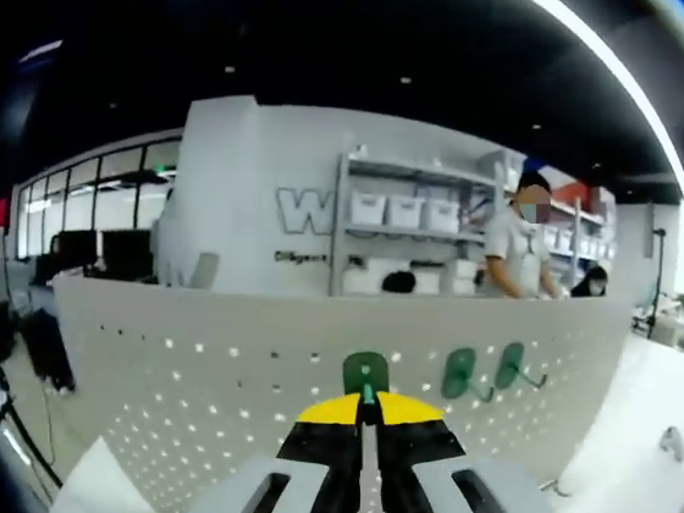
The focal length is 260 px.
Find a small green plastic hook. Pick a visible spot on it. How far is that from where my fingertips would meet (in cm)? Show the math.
Where the fingertips would meet: at (358, 373), depth ≈ 12.4 cm
Small green plastic hook: at (365, 374), depth ≈ 12.9 cm
Ahead = object depth − fingertip depth = 12.9 − 12.4 = 0.5 cm
Right of the fingertips ≈ 0.4 cm
Down from the fingertips ≈ 0.3 cm
Total distance = √(ahead² + right² + down²) = √(0.5² + 0.4² + 0.3²) = 0.7 cm
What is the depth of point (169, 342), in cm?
13.7
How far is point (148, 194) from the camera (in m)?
2.470
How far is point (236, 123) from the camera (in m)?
2.070
